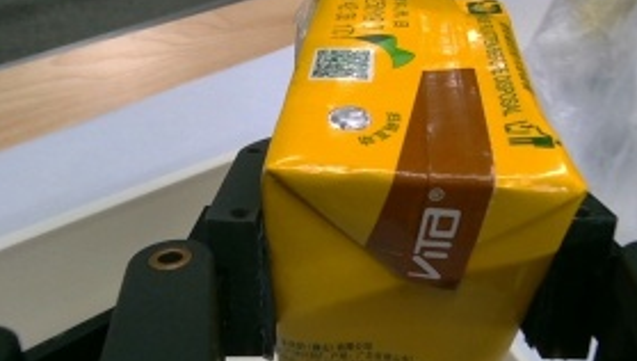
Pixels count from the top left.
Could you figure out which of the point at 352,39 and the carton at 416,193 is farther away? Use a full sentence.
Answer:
In this photo, of the point at 352,39 and the carton at 416,193, the more distant one is the point at 352,39.
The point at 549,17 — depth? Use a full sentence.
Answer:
The depth of the point at 549,17 is 317mm.
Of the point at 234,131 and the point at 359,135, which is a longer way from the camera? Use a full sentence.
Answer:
Between the point at 234,131 and the point at 359,135, the one lying at greater depth is the point at 234,131.
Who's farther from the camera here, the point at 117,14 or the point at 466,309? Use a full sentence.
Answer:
Of the point at 117,14 and the point at 466,309, the one sitting further away is the point at 117,14.
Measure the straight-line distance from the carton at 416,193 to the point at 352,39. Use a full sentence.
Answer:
The vector from the carton at 416,193 to the point at 352,39 has a length of 37mm.
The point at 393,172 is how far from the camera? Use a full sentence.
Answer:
The point at 393,172 sits 67mm from the camera.
